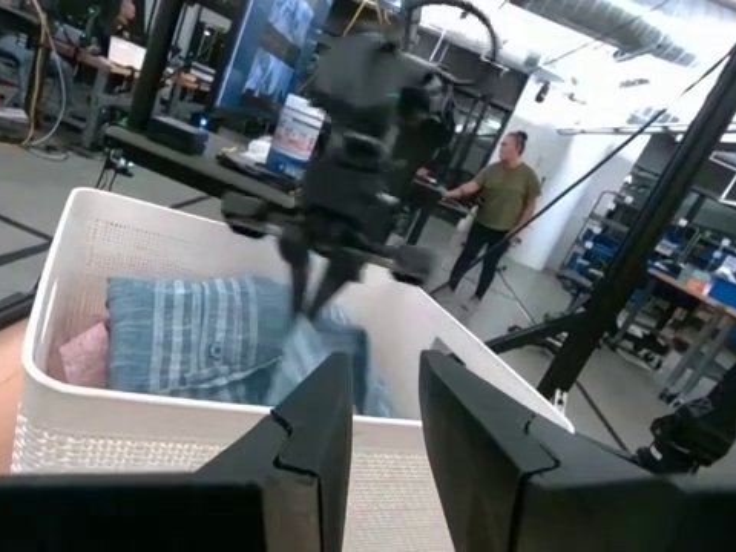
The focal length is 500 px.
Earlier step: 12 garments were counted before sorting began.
Q1. I need to know which is nearer the camera, the spot at (149, 72) or the spot at (660, 312). Use a full sentence.
A1. Of the spot at (149, 72) and the spot at (660, 312), the lower depth value goes to the spot at (149, 72).

Q2. depth of the pink cloth located at (78, 353)
Use a full sentence.
A2. In this image, the depth of the pink cloth located at (78, 353) is roughly 13.8 inches.

Q3. Determine the additional camera distance of the spot at (253, 163) over the shirt located at (193, 345). Use a full sentence.
A3. The spot at (253, 163) sits deeper in the scene than the shirt located at (193, 345), by 33.7 inches.

Q4. does the spot at (420, 520) sit further than 10 inches away from the lens
True or false?
A4. true

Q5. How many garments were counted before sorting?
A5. 12 garments were counted before sorting began.

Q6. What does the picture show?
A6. A robot gripper reaches into a white basket of folded blue and pink fabric in a workshop, with a person standing in the background.

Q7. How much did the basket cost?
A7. Can't tell from the photo

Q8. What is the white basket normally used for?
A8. Holding laundry or household items

